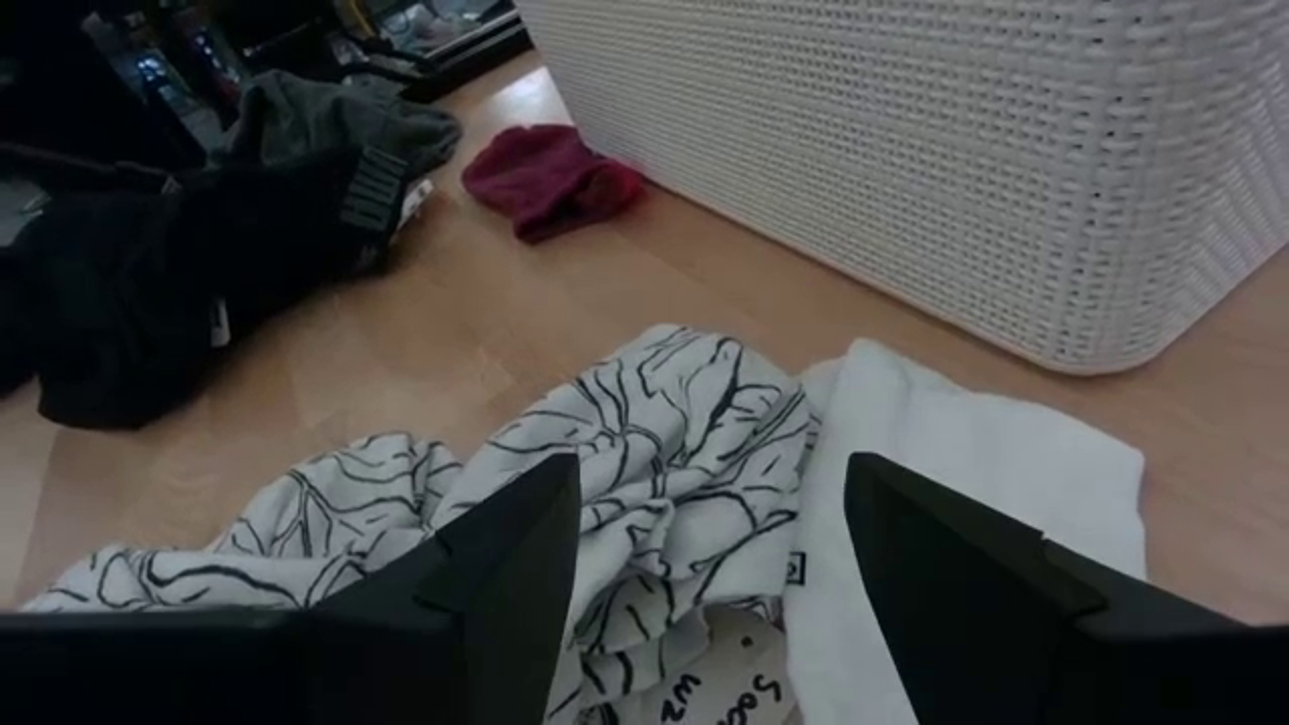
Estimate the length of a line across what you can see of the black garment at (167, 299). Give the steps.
Actual size: about 20.1 cm
Edge pixels: (21, 326), (382, 260)
Size in pixels = sqrt((382 - 21)^2 + (326 - 260)^2) = 367 px
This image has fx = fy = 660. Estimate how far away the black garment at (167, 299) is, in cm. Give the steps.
Depth = focal length * actual size / size in pixels = 660 * 20.1 / 367 = 36.1 cm
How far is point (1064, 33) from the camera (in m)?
0.13
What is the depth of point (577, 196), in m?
0.35
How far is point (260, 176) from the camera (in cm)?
36.4
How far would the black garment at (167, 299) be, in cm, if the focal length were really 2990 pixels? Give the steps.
Depth = focal length * actual size / size in pixels = 2990 * 20.1 / 367 = 163.8 cm
